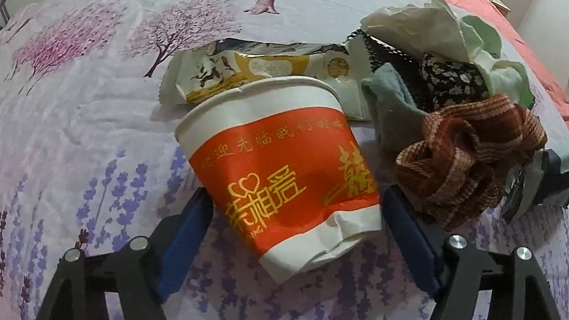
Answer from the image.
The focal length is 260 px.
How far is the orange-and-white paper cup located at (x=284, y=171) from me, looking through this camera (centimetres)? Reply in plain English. From the lens, the orange-and-white paper cup located at (x=284, y=171) is about 9.5 cm away.
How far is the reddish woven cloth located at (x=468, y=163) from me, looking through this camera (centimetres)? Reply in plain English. From the lens, the reddish woven cloth located at (x=468, y=163) is about 8.5 cm away.
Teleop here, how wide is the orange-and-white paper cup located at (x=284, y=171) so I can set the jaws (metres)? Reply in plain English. For the orange-and-white paper cup located at (x=284, y=171), the width is 0.064 m.
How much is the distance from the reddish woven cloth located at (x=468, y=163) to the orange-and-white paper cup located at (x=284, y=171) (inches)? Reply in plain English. In the real scene, the reddish woven cloth located at (x=468, y=163) and the orange-and-white paper cup located at (x=284, y=171) are separated by 2.9 in, point to point.
